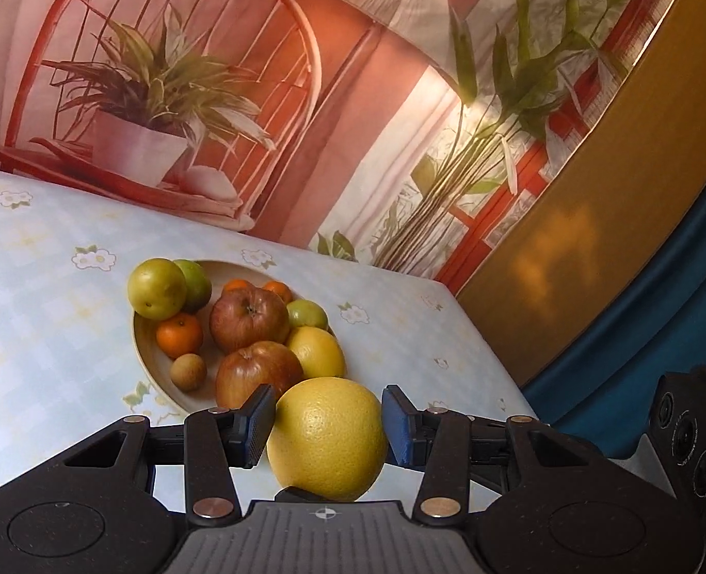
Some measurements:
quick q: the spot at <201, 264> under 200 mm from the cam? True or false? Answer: False.
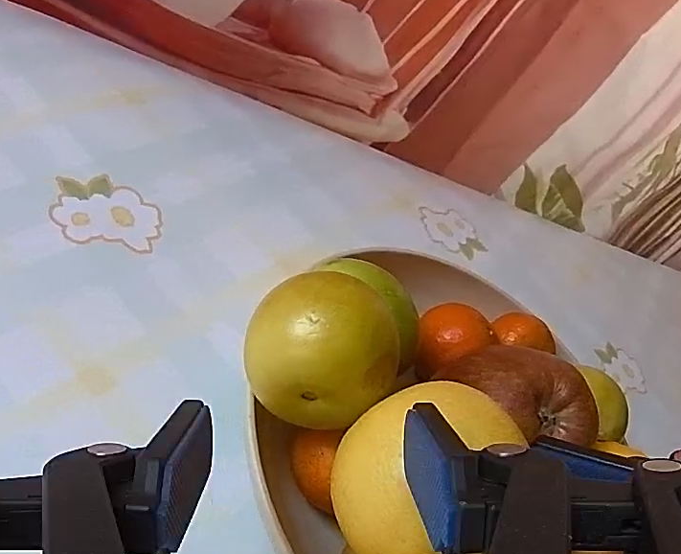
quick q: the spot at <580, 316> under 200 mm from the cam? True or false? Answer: False.
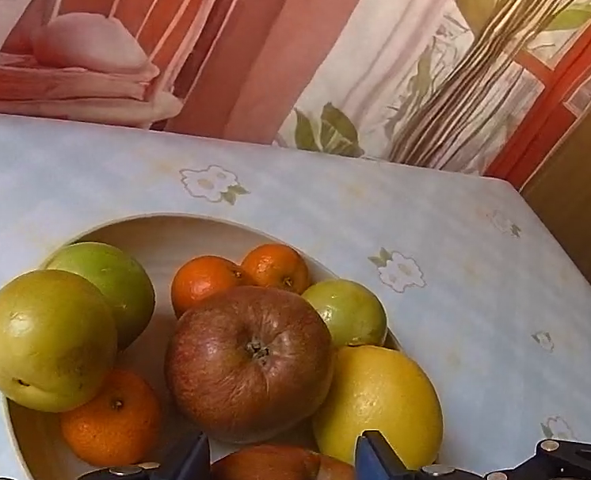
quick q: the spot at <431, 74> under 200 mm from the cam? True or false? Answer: False.
